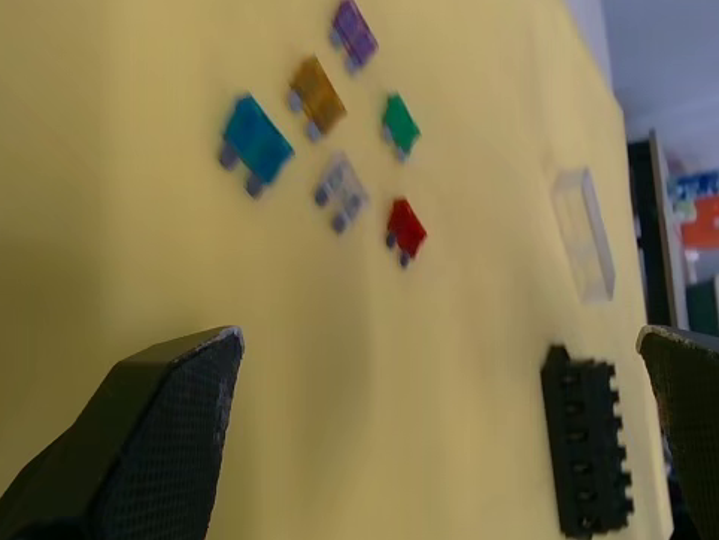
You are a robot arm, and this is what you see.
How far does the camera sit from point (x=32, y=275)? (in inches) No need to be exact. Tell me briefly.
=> It's roughly 4 in from the lens.
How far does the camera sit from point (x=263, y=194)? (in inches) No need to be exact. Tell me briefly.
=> It's roughly 6 in from the lens.
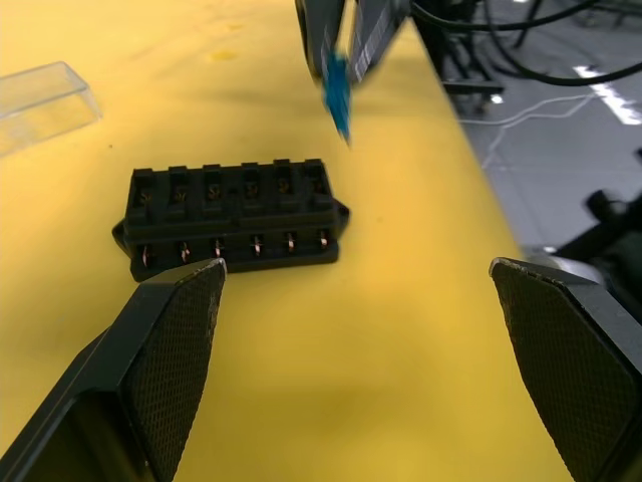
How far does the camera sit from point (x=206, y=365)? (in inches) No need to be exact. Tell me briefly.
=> It's roughly 3 in from the lens.
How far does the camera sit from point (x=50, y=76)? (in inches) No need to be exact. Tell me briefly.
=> It's roughly 9 in from the lens.
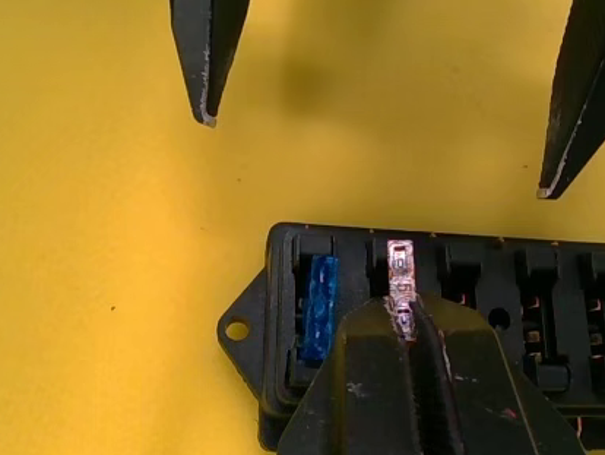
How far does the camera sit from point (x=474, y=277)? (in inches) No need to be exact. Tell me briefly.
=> It's roughly 5 in from the lens.
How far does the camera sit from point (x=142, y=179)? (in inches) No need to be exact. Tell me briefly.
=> It's roughly 6 in from the lens.
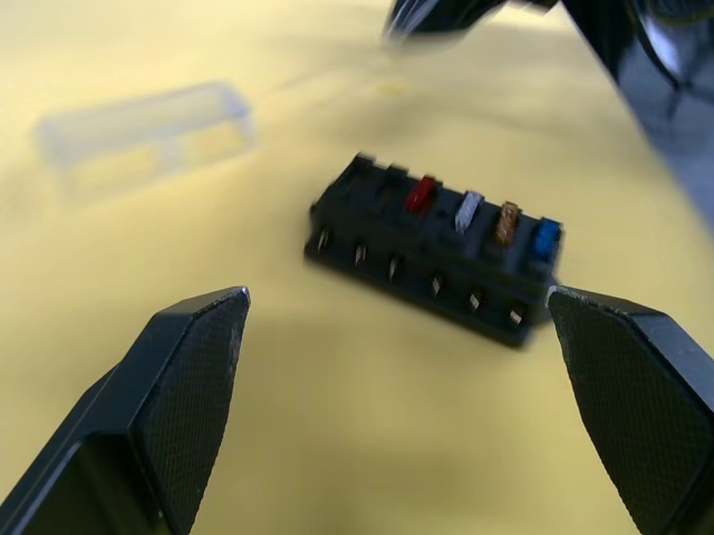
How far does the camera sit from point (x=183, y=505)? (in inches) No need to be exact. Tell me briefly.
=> It's roughly 3 in from the lens.
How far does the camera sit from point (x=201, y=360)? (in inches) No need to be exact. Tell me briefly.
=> It's roughly 3 in from the lens.
